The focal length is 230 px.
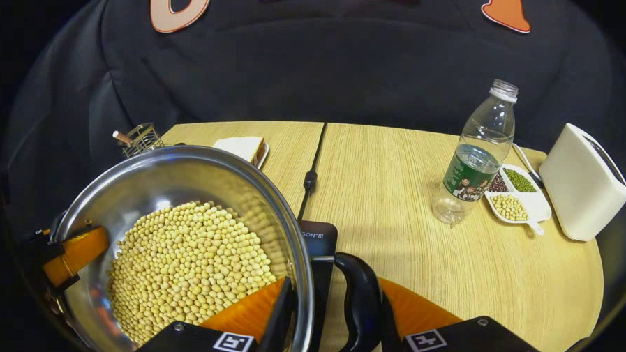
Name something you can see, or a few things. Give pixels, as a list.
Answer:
- light wood-grain table [409, 241]
- cooktop [319, 241]

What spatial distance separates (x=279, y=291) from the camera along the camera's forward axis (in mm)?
113

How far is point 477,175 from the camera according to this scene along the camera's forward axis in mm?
202

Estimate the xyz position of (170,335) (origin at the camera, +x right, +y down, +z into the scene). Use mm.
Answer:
(-57, 67, 53)

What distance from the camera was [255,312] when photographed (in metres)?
0.090

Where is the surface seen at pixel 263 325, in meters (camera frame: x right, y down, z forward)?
(-0.023, 0.073, 0.079)

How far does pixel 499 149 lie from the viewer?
6.72 inches

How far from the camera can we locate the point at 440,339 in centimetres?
5.1

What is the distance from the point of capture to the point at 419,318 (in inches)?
2.91

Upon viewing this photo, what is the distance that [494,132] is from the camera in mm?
167

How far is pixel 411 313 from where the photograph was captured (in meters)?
0.080
